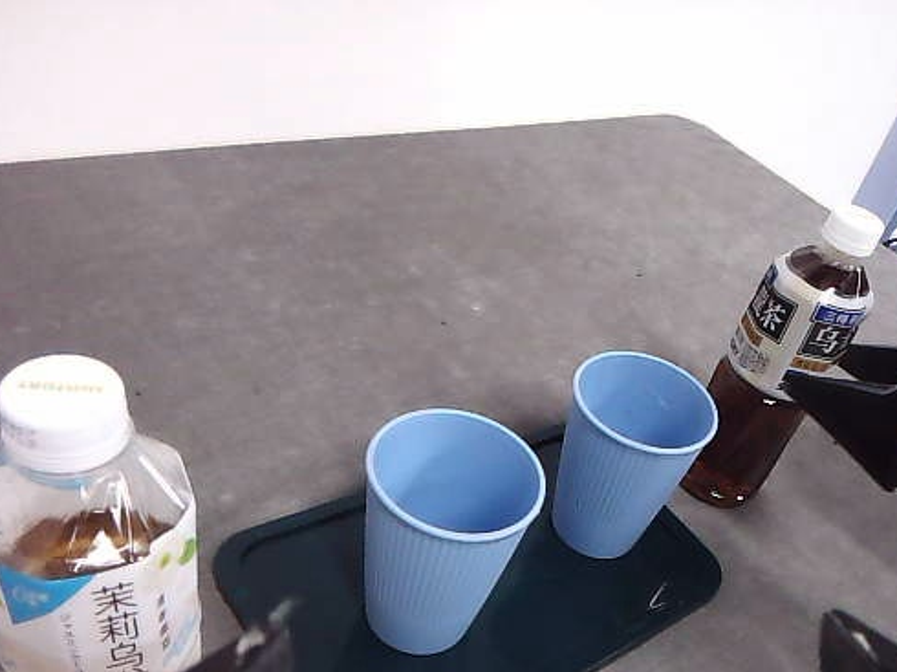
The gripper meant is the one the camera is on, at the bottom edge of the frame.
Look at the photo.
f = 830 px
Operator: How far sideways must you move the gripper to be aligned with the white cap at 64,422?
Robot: 0.129 m left
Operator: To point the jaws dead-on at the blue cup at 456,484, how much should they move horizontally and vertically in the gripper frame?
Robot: 0.053 m left; 0.101 m down
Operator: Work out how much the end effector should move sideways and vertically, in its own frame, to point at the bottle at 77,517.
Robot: 0.135 m left; 0.031 m down
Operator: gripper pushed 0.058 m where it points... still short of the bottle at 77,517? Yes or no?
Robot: yes
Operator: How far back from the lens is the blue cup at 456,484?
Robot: 0.430 m
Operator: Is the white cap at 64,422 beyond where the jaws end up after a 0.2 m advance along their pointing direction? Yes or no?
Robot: no
